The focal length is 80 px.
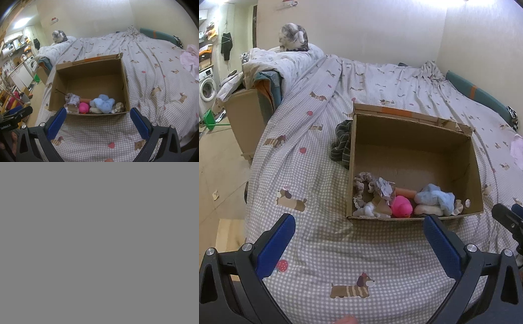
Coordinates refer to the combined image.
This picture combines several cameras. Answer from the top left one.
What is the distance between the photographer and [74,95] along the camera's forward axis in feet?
1.089

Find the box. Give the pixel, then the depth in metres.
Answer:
(124, 79), 0.233 metres

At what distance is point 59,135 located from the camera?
0.234 meters

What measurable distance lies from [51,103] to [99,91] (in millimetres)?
208

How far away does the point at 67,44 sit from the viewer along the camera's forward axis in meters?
0.908

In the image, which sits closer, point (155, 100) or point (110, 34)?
point (155, 100)

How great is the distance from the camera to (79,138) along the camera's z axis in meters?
0.222

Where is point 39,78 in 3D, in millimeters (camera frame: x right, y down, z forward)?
(-857, -123, 862)

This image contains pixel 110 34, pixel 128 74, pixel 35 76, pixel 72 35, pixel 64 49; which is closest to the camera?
pixel 128 74

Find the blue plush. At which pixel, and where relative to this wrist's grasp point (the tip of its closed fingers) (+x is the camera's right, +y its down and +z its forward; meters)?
(103, 102), offset (0.013, 0.016, 0.115)

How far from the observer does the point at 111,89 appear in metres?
0.324

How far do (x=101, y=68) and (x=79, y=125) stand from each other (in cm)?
24.3

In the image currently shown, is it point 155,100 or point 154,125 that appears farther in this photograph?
point 155,100

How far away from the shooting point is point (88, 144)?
0.662 ft

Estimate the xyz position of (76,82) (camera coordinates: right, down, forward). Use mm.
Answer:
(-115, -22, 380)

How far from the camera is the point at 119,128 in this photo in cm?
21.5

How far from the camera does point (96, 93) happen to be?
0.332m

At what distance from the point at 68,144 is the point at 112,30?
1911 mm

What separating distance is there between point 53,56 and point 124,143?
0.808m
